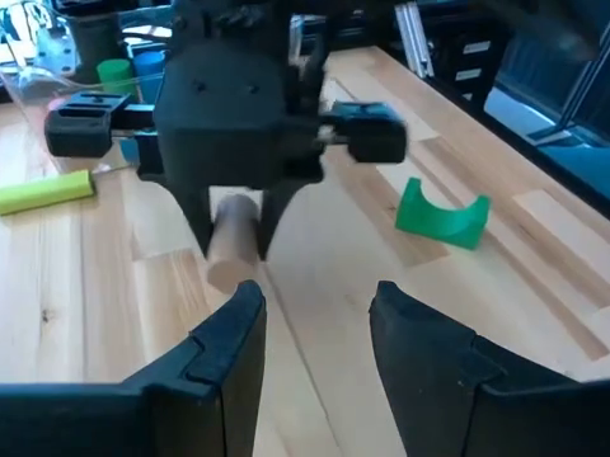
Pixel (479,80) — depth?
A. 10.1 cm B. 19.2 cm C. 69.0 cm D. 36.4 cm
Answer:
C
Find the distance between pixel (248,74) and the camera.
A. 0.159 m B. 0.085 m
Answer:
A
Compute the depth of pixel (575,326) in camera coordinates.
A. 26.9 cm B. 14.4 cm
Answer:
A
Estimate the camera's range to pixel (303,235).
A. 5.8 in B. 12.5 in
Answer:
B
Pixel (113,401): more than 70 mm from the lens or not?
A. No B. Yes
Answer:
A
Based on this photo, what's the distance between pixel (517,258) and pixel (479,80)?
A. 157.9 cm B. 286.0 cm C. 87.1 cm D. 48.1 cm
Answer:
D
